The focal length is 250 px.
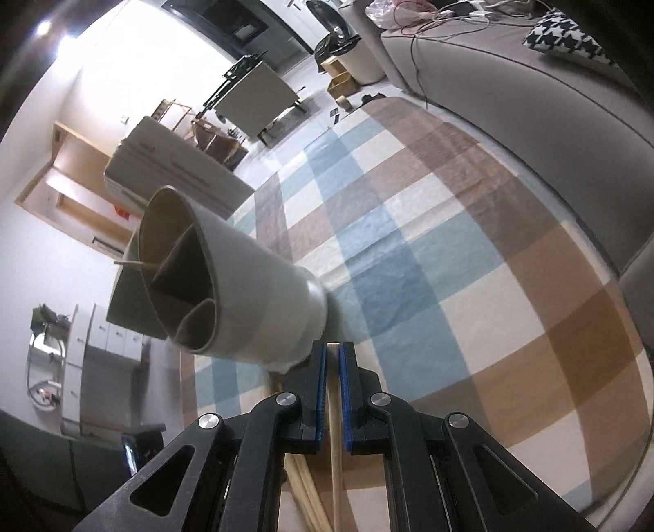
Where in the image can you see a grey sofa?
(510, 82)

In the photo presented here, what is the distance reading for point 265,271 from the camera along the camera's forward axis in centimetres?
18.6

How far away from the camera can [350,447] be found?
0.068 meters

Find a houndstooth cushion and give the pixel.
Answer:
[563,34]

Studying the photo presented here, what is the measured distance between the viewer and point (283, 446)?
0.224ft

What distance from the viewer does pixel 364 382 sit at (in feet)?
0.306

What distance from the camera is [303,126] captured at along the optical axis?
130.6 centimetres

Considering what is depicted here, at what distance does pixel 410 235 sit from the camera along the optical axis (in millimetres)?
224

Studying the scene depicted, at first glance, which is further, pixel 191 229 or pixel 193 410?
pixel 193 410

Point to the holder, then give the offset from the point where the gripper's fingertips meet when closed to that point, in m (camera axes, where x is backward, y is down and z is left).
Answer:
(245, 295), offset (-0.037, -0.029, 0.062)

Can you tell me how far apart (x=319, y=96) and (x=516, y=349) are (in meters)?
1.874

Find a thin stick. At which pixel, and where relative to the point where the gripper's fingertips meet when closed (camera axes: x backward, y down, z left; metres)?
(135, 264), offset (-0.056, -0.056, 0.191)

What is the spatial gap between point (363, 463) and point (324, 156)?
1.318ft

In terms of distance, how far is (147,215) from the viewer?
0.175 m

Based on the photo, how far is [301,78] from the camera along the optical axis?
1915 mm

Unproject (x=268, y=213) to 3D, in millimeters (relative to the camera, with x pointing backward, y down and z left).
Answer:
(-390, -116, 106)

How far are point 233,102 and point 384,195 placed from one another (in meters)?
1.544

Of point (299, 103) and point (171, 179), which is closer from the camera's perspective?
point (171, 179)

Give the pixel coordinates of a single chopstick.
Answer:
(335, 450)

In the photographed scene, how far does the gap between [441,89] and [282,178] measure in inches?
23.90

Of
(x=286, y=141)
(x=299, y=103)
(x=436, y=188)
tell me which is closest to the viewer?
(x=436, y=188)

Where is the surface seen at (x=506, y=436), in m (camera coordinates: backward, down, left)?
(-0.118, 0.104, -0.118)
